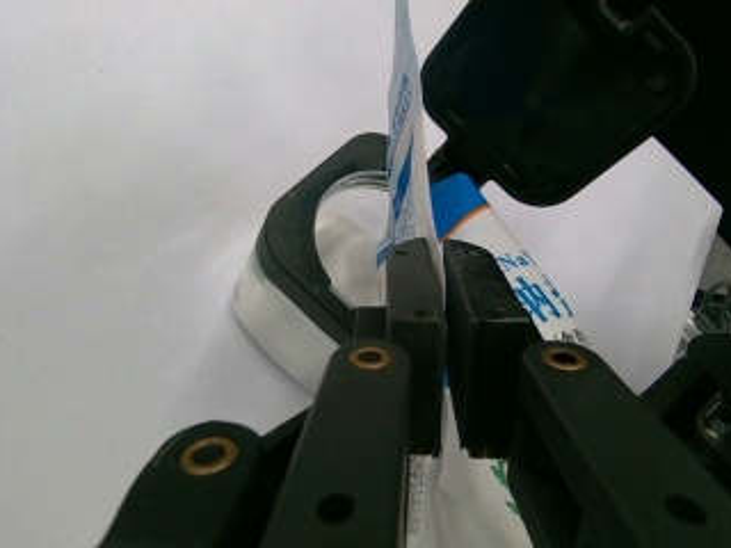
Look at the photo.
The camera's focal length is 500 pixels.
Depth to pixel [512, 58], please. Tell me briefly.
Looks like 16.5 centimetres.
Where along the depth axis is the open black lid at [556, 94], counting from the camera? Tell me briefly.
Close to 16.3 centimetres.
Are the camera and pixel [526, 430] separated by more than 4.3 centimetres? Answer yes or no.
yes
Pixel [663, 343] is how far from pixel [512, 58]? Tell me briefly.
Just about 24.8 centimetres.
How far is pixel [225, 115] from where the picture was taken? Tell me briefly.
It's roughly 26.0 centimetres from the lens.
Estimate the camera's range to pixel [681, 190]. Tell me briefly.
Pixel [681, 190] sits about 39.4 centimetres away.
between pixel [663, 343] and pixel [51, 382] which is further from camera
Tell me briefly.
The farther one is pixel [663, 343].
